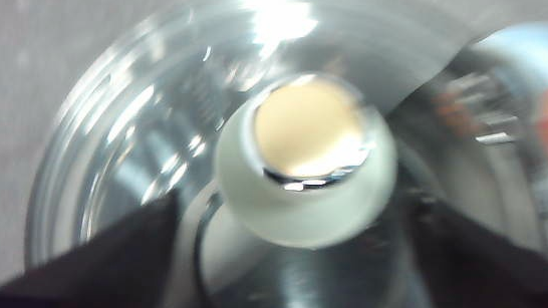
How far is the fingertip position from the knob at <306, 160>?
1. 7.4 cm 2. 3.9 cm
2
